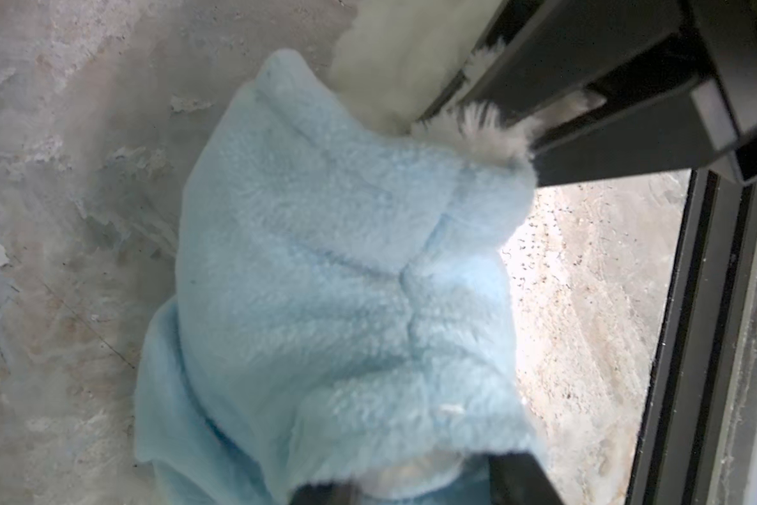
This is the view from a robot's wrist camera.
Relative to the gripper's fingertips, the light blue fleece garment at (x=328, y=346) is positioned 1.8cm to the left, 2.4cm up and 0.3cm forward.
